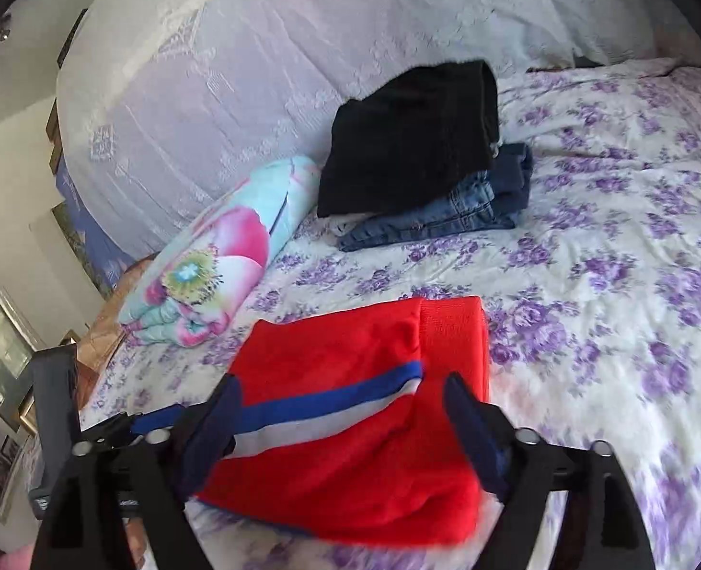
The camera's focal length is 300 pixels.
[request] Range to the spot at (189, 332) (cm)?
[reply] ~33.8 cm
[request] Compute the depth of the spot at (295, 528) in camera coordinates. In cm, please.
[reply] ~12.5 cm
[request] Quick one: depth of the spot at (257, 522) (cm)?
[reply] ~15.6 cm
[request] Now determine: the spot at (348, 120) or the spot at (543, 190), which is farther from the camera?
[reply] The spot at (348, 120)
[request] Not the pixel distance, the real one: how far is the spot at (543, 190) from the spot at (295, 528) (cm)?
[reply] ~40.1 cm
